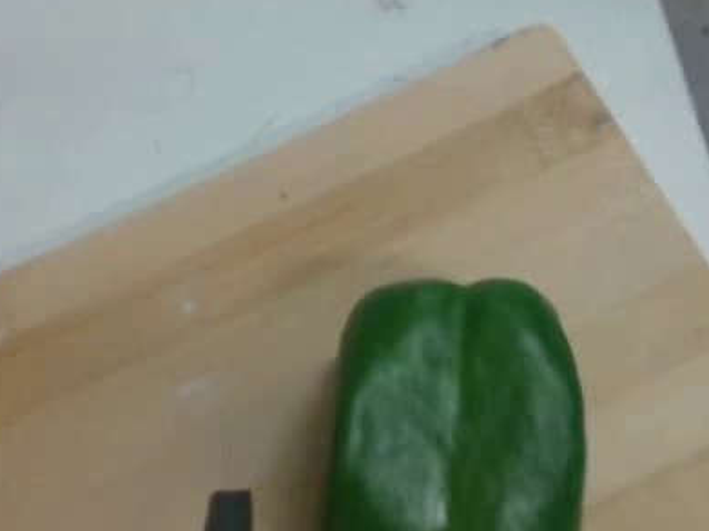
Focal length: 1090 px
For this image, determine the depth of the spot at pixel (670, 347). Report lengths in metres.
0.339 m from the camera.

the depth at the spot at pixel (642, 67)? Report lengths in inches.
It's roughly 14.9 in from the lens.

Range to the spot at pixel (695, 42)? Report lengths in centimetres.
The spot at pixel (695, 42) sits about 112.2 cm away.

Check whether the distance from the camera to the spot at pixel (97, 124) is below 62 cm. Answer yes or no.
Yes

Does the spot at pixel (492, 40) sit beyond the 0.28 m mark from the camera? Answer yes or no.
Yes

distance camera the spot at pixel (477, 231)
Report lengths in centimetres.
The camera is 34.8 cm from the spot at pixel (477, 231).

